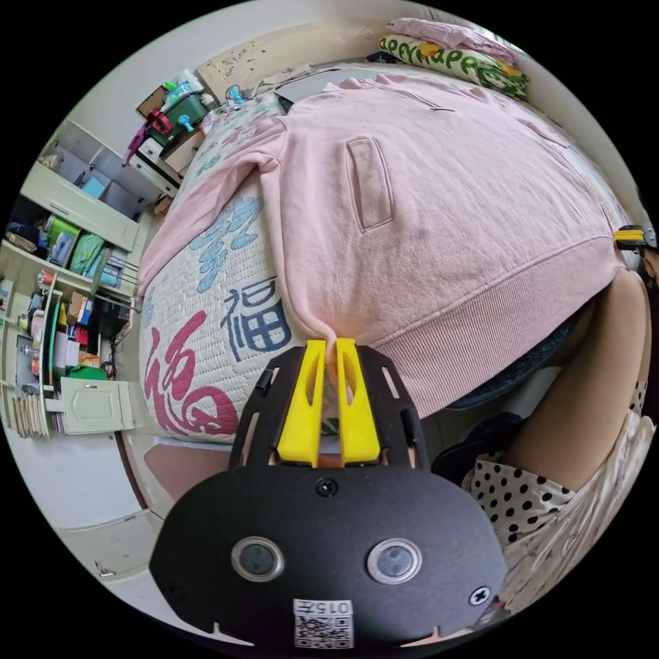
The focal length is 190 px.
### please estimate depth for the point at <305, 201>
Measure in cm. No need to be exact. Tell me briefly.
30 cm or so.

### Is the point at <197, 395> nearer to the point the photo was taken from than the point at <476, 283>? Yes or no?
No.

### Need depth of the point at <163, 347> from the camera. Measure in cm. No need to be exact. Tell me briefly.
It's about 33 cm away.

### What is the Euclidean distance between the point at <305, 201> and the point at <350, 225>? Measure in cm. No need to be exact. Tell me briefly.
About 12 cm apart.

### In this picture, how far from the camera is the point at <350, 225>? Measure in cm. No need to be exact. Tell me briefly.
Looks like 26 cm.

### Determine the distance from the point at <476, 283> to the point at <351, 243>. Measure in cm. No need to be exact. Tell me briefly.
roughly 17 cm

